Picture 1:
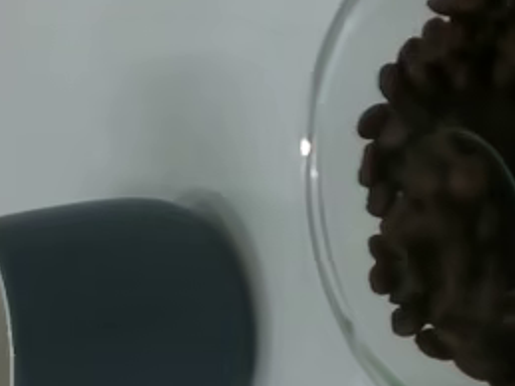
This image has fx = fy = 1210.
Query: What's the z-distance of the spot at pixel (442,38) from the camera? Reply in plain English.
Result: Depth: 21.1 cm.
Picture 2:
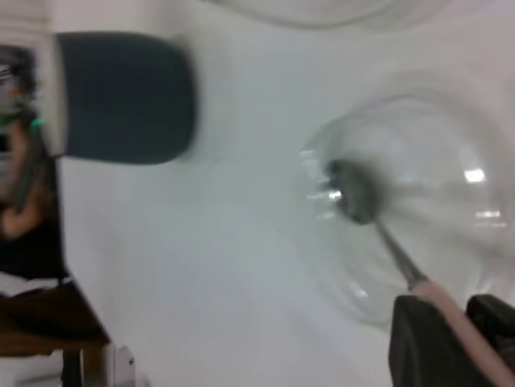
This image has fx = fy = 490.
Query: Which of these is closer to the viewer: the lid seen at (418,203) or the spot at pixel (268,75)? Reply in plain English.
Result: The lid seen at (418,203), by the look of it.
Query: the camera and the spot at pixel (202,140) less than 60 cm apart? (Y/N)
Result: Y
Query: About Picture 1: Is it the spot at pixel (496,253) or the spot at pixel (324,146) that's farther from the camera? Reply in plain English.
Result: I'd go with the spot at pixel (324,146).
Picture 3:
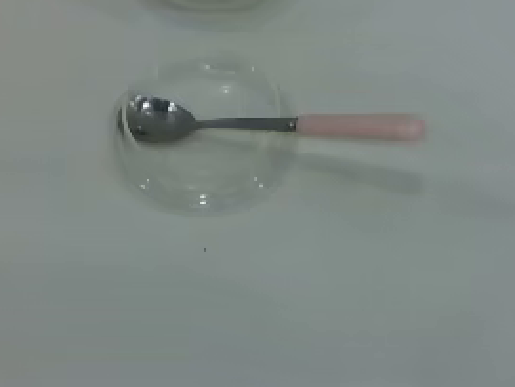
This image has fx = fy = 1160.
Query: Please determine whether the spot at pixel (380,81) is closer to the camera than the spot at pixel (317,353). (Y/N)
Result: N
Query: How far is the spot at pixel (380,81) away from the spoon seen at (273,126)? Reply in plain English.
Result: 6.0 cm or so.
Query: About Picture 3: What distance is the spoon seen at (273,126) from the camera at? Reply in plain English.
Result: It's about 56.3 cm away.
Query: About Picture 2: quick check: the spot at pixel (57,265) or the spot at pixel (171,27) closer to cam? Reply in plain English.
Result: The spot at pixel (171,27).
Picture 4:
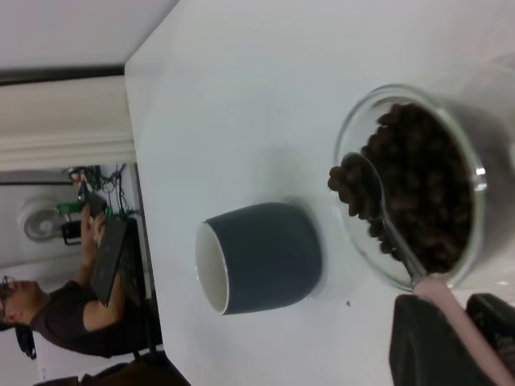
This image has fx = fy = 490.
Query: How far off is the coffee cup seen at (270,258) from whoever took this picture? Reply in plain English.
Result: 38.6 cm or so.
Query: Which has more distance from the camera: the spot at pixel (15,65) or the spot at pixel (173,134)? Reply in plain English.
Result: Probably the spot at pixel (15,65).
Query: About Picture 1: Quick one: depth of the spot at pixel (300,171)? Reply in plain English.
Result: Somewhere near 38.0 cm.
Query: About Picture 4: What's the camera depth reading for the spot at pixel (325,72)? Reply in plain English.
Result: 36.4 cm or so.
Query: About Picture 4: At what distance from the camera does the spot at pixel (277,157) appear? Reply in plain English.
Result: Looks like 45.1 cm.
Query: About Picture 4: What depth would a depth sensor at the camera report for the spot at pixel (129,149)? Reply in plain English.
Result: That's 100.4 cm.
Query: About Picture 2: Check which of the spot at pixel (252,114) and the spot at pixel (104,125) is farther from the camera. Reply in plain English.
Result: It's the spot at pixel (104,125).
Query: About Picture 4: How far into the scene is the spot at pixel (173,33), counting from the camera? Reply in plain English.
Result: It's 64.7 cm away.
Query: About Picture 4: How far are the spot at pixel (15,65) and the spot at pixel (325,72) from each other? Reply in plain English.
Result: Straight line: 74.6 cm.
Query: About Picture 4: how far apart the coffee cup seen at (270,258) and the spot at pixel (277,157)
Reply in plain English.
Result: Close to 10.7 cm.
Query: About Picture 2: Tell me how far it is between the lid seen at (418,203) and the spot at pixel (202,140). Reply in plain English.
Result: Close to 18.2 cm.
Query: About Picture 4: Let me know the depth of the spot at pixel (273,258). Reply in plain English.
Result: I'd estimate 38.7 cm.
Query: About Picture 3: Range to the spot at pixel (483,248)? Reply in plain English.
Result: I'd estimate 52.4 cm.
